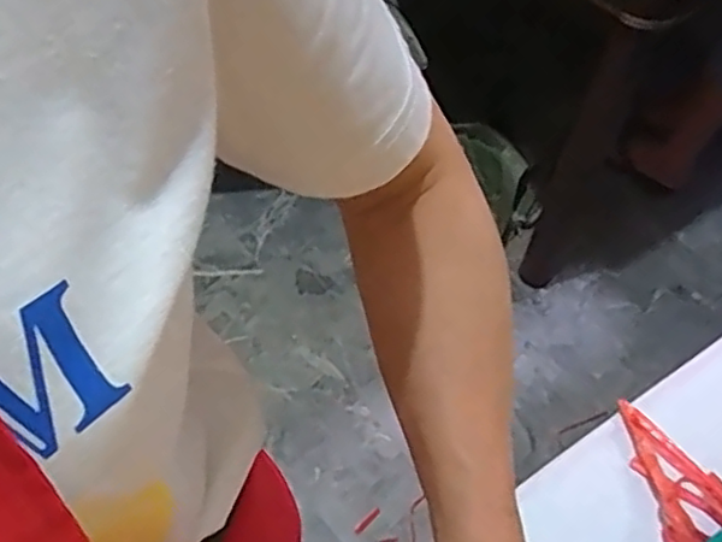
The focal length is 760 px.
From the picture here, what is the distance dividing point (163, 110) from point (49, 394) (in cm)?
7.2

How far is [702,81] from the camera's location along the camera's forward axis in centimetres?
174.0

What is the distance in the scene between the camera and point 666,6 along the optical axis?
105.7 cm

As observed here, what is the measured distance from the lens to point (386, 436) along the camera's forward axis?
140.6cm

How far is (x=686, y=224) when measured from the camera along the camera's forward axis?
1.778 meters

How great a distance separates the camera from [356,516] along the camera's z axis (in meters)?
1.321

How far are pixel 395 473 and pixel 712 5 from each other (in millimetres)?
1131

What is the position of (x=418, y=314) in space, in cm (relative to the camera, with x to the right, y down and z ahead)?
(2.5, 1.8, 33.7)

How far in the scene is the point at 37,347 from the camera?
0.505 ft

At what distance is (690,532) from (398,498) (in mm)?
967

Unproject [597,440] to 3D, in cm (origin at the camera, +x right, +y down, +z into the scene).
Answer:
(13.7, 9.7, 45.5)

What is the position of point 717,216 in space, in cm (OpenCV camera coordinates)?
(85.3, -13.8, 185.1)

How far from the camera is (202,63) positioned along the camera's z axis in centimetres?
18.9

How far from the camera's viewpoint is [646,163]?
200.7 cm

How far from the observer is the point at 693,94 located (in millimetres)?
1783

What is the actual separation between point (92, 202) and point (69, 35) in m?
0.037
